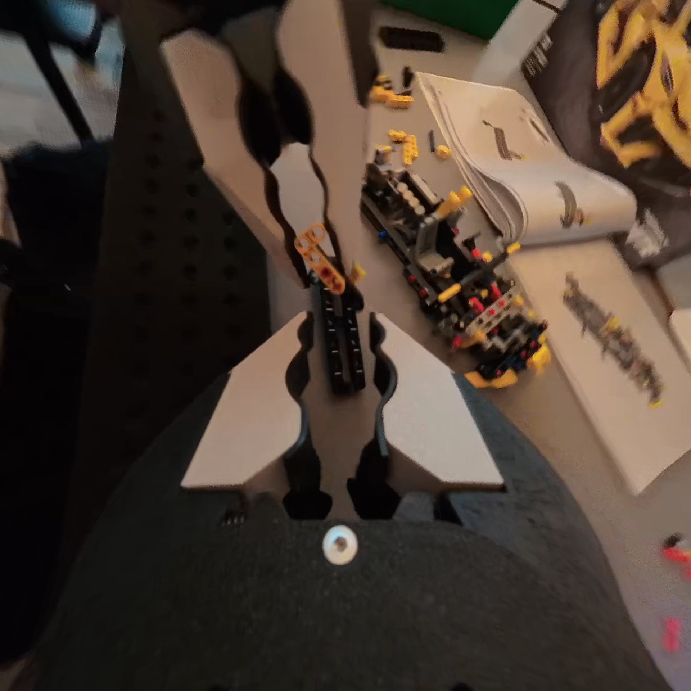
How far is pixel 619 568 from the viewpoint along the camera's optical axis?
0.230 meters

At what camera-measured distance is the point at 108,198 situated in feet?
0.603

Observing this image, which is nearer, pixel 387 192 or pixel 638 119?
pixel 387 192

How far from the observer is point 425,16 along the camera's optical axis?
0.422 m

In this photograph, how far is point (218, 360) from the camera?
17.3 cm

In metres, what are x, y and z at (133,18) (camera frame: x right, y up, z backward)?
(-0.077, 0.119, -0.106)

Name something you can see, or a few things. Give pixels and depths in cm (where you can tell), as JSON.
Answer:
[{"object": "black beam assembly", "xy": [342, 346], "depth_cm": 22.0}, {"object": "chassis", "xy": [460, 276]}, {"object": "grey table", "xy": [542, 430], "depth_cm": 25.3}]

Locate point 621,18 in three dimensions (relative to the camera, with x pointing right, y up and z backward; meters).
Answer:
(0.338, 0.400, -0.355)

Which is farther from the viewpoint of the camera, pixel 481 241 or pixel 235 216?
pixel 481 241

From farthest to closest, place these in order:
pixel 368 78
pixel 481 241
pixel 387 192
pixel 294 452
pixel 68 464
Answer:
pixel 481 241
pixel 387 192
pixel 68 464
pixel 368 78
pixel 294 452

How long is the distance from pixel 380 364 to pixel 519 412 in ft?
0.685

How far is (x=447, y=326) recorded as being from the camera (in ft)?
0.775

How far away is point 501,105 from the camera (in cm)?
41.2

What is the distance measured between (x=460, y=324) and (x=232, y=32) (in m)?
0.209

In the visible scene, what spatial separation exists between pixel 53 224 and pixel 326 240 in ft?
0.700

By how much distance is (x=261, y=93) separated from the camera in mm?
131

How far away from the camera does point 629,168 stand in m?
0.367

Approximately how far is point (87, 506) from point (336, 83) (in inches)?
8.31
